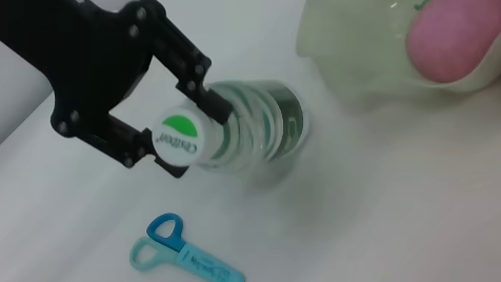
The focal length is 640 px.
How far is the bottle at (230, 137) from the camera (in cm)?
41.0
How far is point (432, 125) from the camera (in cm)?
41.8
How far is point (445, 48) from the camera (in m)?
0.40
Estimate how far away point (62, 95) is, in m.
0.35
